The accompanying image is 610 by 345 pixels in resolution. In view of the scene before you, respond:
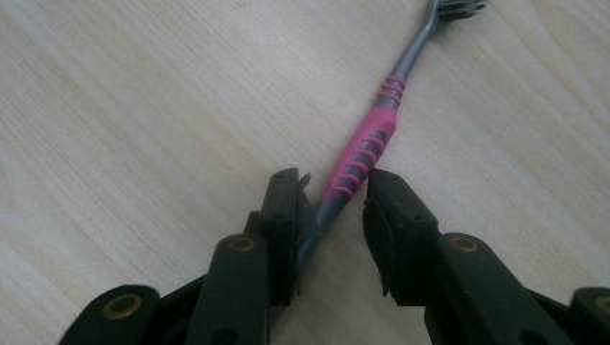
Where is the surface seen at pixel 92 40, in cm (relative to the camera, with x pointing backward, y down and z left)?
(-11.9, -5.0, 8.1)

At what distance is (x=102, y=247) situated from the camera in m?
0.116

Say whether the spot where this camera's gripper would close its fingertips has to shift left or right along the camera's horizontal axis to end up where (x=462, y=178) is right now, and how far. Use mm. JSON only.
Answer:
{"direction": "right", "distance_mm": 51}

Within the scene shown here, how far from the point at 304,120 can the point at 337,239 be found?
46 mm

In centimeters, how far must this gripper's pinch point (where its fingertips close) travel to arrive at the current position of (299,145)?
2.0

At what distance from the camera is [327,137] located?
0.388ft

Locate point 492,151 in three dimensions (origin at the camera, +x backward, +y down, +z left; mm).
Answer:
(-119, -8, -72)

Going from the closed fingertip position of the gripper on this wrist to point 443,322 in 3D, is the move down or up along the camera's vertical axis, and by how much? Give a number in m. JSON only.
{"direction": "down", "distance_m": 0.025}

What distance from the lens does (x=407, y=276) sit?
7.2 centimetres

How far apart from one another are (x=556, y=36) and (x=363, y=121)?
0.083 metres

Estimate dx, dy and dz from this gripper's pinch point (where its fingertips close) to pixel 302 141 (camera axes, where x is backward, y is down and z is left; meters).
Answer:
(-0.006, -0.018, 0.009)

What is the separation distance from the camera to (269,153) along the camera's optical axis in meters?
0.118

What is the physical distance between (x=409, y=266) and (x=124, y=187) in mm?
103

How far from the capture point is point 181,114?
0.118 meters

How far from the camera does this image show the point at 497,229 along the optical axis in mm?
117

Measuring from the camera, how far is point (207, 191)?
0.384 ft

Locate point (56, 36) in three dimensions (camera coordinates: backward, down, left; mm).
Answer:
(-118, -52, 94)

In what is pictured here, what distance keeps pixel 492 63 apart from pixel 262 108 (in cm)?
9.0

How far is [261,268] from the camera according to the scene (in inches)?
2.42

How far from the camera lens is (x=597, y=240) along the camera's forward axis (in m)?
0.118

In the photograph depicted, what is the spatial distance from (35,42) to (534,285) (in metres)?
0.210

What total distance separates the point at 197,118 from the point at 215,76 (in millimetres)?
17
